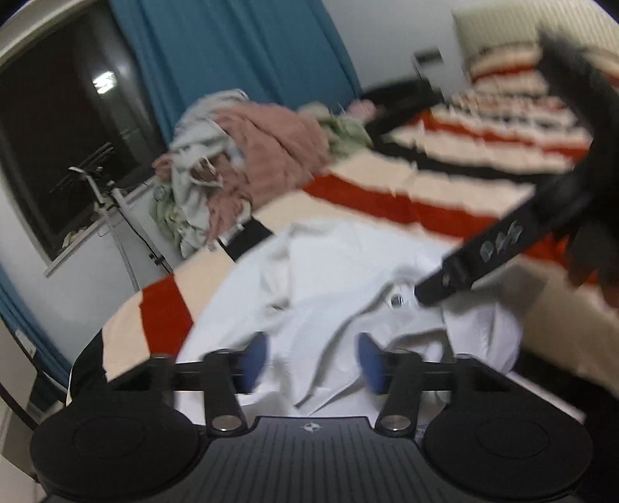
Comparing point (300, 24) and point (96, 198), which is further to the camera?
point (300, 24)

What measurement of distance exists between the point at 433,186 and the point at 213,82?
147.4 centimetres

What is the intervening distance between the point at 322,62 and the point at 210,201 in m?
1.344

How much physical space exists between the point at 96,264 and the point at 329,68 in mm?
1927

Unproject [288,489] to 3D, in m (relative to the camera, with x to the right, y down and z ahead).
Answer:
(-0.004, 0.041, 0.042)

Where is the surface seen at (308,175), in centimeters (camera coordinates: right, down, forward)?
(-1.3, -38.0, 113.2)

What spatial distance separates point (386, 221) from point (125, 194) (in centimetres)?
147.8

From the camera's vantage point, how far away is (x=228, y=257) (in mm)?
492

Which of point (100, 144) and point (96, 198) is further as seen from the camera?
point (100, 144)

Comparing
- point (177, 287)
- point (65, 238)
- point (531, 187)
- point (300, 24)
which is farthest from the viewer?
point (300, 24)

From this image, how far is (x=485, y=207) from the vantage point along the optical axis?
0.347 metres

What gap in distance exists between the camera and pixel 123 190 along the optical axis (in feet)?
4.315

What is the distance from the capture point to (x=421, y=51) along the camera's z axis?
1.281m

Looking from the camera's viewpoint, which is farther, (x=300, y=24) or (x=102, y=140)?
(x=300, y=24)

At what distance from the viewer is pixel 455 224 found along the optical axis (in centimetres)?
33.6

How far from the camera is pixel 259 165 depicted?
3.321 ft

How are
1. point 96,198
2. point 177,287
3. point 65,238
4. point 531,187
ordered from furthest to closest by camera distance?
point 65,238 > point 96,198 > point 177,287 > point 531,187

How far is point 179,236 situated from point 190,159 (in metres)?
0.390

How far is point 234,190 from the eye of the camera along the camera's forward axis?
1.108 meters

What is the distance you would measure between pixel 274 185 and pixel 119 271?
1009 mm

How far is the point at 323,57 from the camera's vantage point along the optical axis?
160.7 cm

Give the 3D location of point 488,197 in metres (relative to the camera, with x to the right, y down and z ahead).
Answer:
(0.266, -0.107, 0.366)

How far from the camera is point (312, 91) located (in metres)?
1.646
